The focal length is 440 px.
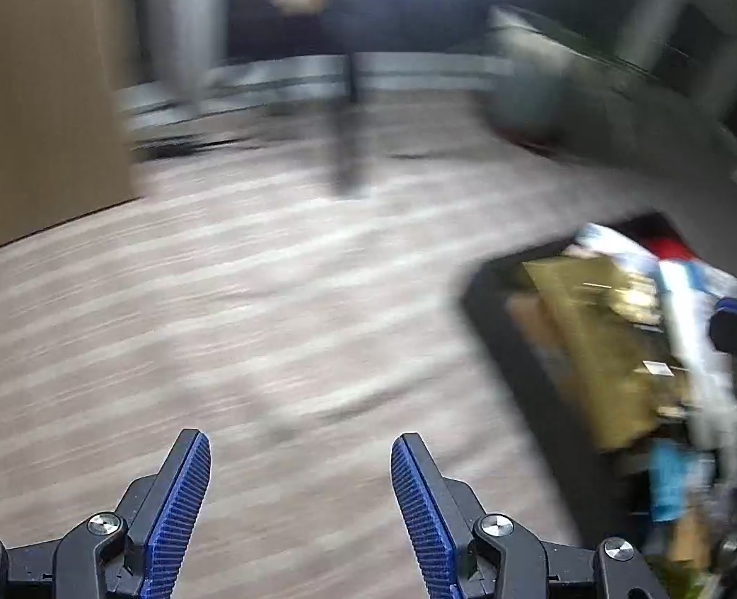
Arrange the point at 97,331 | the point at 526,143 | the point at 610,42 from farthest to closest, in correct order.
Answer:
the point at 610,42 > the point at 526,143 > the point at 97,331

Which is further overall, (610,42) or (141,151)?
(610,42)

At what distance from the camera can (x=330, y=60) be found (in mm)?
456

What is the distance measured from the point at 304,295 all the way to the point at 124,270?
0.133 m

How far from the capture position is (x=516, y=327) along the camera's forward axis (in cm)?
27.1

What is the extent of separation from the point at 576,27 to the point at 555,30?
0.266m

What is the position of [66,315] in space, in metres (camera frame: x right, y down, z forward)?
(-0.207, 0.009, 0.247)

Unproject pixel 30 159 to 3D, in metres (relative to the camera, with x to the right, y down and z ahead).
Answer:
(-0.244, -0.110, 0.238)

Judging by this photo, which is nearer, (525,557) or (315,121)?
(525,557)

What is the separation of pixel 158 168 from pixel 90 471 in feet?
0.852

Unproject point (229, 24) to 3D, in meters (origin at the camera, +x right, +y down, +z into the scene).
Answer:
(-0.127, -0.280, 0.357)

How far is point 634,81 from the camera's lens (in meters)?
0.739

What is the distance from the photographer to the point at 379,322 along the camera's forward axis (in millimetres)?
299

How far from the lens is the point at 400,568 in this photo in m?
0.213

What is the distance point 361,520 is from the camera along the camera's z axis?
22.4 cm

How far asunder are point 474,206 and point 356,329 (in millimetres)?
183

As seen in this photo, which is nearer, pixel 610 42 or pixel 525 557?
pixel 525 557

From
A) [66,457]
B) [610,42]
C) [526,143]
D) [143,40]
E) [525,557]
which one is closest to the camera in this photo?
[525,557]

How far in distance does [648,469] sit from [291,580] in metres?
0.236

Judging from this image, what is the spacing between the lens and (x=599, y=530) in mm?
218

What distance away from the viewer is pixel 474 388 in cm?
28.8

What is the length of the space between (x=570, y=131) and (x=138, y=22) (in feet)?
1.844

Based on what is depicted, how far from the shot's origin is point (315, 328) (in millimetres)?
286
